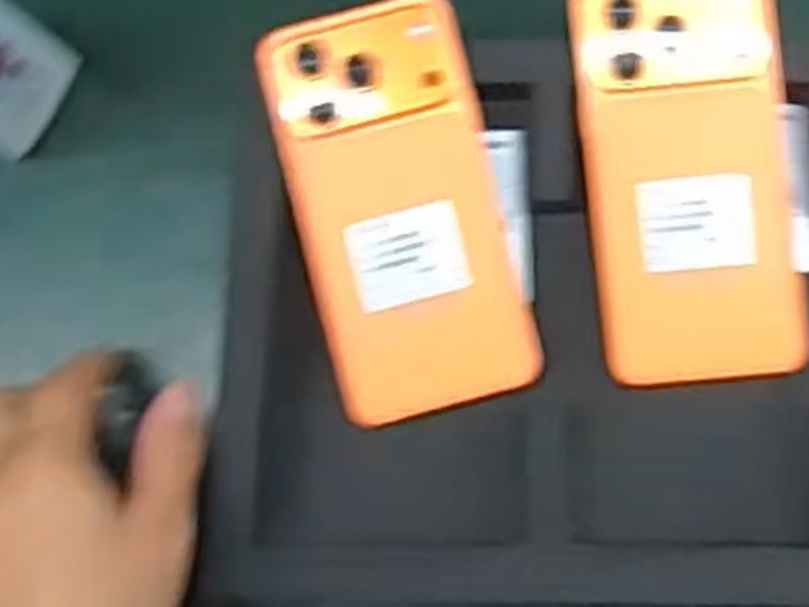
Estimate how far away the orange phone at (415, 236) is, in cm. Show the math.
Edges: (349, 8), (456, 409)
Actual size across the view ~ 16.4 cm
Size in the image = sqrt((456 - 349)**2 + (409 - 8)**2) = 415 px
Focal length ~ 1100 px
Depth = focal length * actual size / size in the image = 1100 * 16.4 / 415 = 43.5 cm
